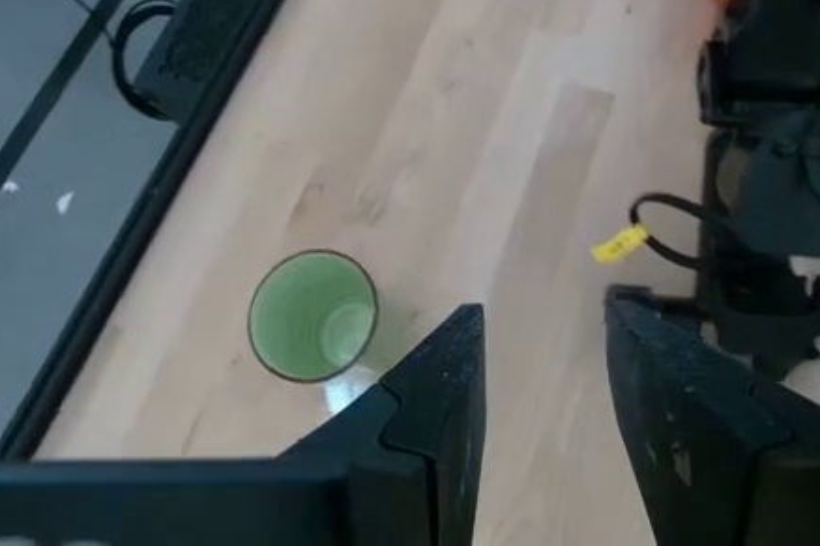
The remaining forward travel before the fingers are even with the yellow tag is 35.0 centimeters.
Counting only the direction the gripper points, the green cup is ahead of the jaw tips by 29.1 centimeters.
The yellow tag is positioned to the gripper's right.
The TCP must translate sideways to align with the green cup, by 13.6 centimeters left.
